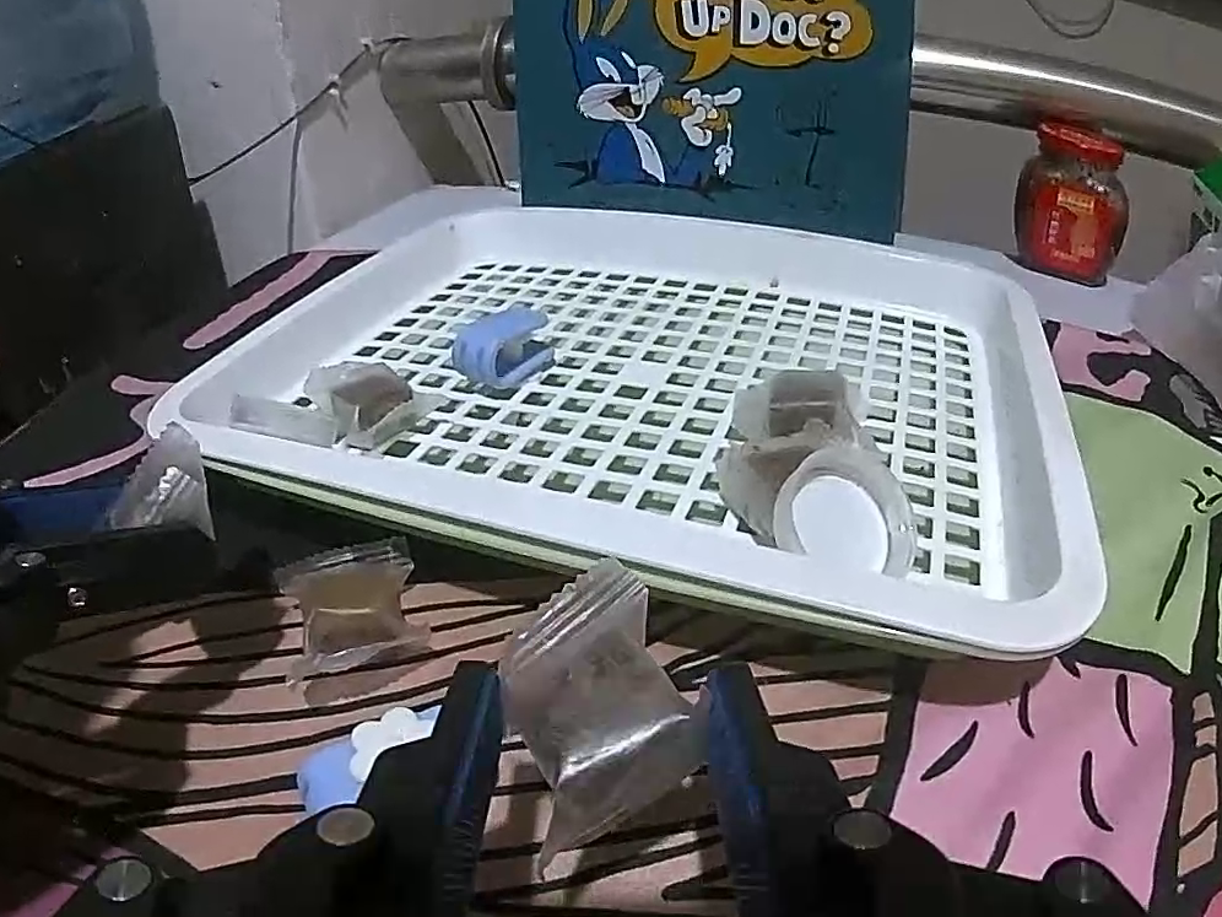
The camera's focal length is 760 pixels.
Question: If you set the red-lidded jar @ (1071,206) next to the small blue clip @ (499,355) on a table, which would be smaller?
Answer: small blue clip

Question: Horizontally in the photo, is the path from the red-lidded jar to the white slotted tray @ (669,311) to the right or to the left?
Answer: left

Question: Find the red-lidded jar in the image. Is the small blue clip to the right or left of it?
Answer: left

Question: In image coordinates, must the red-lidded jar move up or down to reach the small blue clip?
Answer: down

